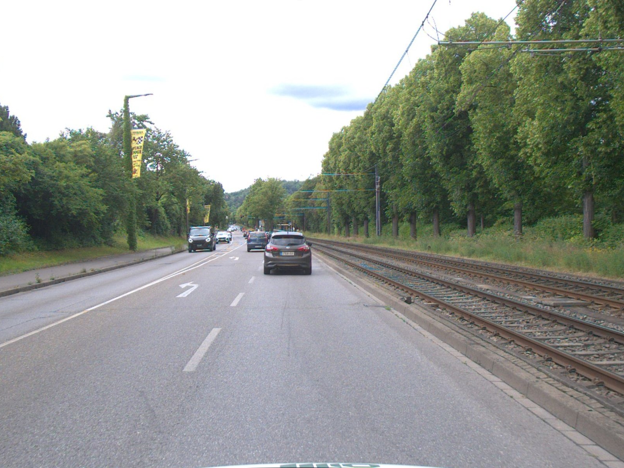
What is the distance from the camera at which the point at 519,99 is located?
34.5 meters

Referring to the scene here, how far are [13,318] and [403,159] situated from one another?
4293 cm

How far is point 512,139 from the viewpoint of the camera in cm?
3335

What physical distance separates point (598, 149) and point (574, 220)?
16.1 feet

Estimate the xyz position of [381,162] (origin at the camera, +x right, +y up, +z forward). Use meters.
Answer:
(7.25, 7.08, 65.65)

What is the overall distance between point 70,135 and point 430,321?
34.6 meters

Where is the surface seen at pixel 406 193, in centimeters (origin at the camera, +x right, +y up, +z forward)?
(845, 348, 5626)

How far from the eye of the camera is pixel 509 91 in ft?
124

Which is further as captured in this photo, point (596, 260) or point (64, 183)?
point (64, 183)

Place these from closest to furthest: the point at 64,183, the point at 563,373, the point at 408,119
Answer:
1. the point at 563,373
2. the point at 64,183
3. the point at 408,119

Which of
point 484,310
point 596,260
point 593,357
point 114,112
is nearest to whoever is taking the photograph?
point 593,357

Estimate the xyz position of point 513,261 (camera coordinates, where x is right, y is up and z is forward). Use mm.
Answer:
(8443, -1116, 26651)

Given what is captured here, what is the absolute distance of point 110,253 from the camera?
39.5m

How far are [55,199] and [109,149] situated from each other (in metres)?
9.97

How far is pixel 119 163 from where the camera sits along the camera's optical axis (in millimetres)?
39889

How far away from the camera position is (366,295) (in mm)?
15457

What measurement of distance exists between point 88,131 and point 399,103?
24.1m

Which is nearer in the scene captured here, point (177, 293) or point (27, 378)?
point (27, 378)

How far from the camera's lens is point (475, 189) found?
135 ft

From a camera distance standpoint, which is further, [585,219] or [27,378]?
[585,219]

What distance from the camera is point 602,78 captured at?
74.1 feet

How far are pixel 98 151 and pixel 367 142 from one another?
3476 centimetres

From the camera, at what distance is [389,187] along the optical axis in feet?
219
